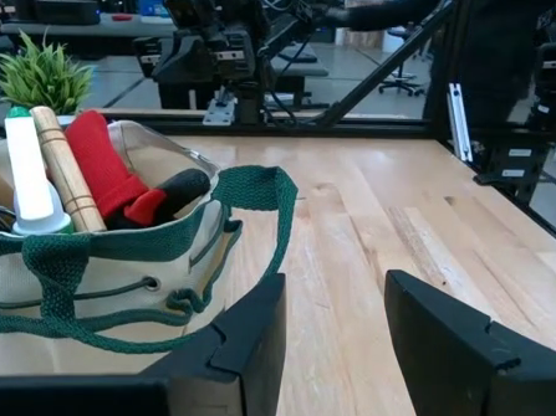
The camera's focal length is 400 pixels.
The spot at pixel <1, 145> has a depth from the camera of 11.3 in.
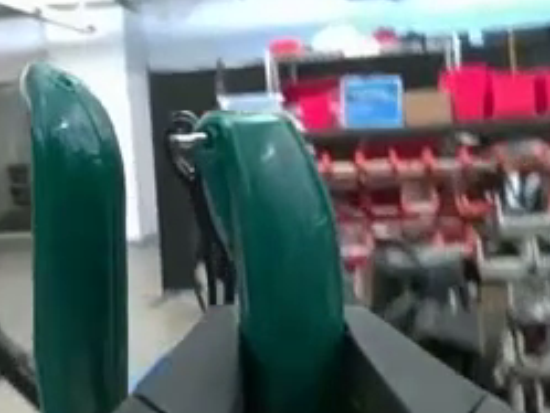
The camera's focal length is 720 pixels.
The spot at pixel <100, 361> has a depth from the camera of 3.9 in.
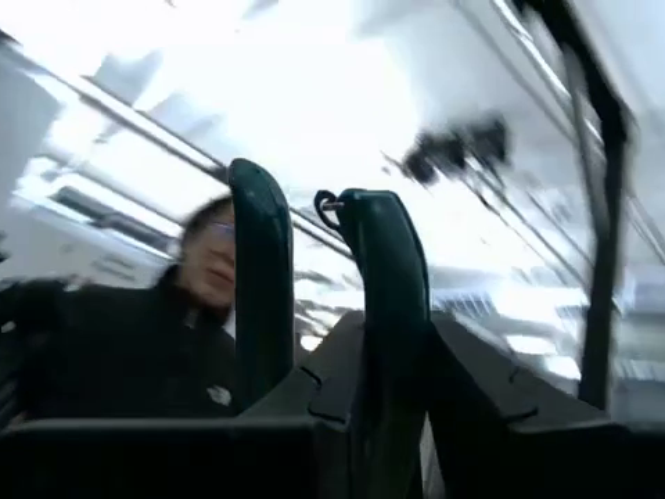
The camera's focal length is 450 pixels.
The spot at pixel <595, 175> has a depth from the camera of 23.4 in.
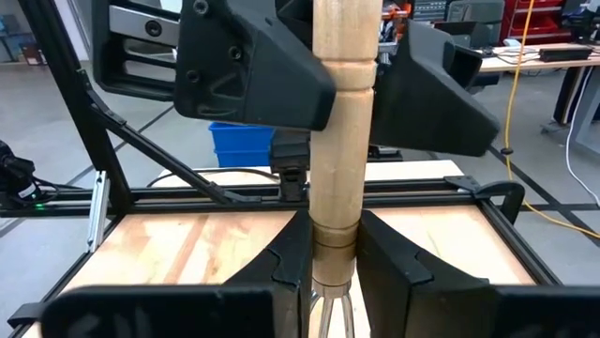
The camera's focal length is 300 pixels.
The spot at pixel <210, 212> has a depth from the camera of 24.7 in.
